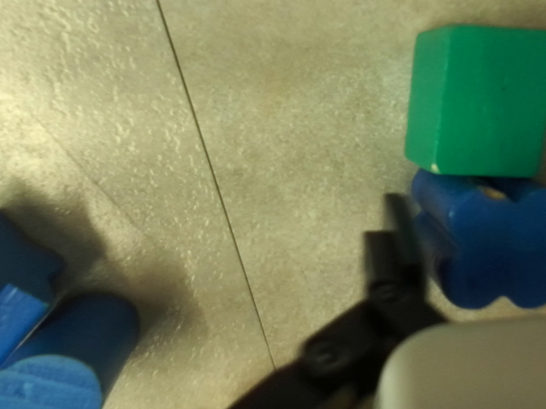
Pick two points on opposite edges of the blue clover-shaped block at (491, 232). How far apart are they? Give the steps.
True span ≈ 3.7 cm
Endpoints: (485, 305), (497, 178)
Span in pixels = √((497 − 485)² + (305 − 178)²) = 128 px
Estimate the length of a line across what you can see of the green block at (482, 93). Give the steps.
True span ≈ 3.9 cm
Endpoints: (475, 175), (489, 26)
Span in pixels = √((489 − 475)² + (175 − 26)²) = 150 px
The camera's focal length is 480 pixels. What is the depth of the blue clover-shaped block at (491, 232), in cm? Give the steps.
Depth = focal length × true span ÷ span in pixels = 480 × 3.7 ÷ 128 = 13.9 cm
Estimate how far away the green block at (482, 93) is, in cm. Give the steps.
Depth = focal length × true span ÷ span in pixels = 480 × 3.9 ÷ 150 = 12.5 cm
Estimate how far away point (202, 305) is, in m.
0.177
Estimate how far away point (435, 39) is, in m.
0.136
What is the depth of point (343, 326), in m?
0.108
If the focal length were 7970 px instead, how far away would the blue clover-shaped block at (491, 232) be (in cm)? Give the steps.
Depth = focal length × true span ÷ span in pixels = 7970 × 3.7 ÷ 128 = 230.4 cm
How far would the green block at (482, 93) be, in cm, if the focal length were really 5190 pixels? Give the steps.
Depth = focal length × true span ÷ span in pixels = 5190 × 3.9 ÷ 150 = 134.9 cm
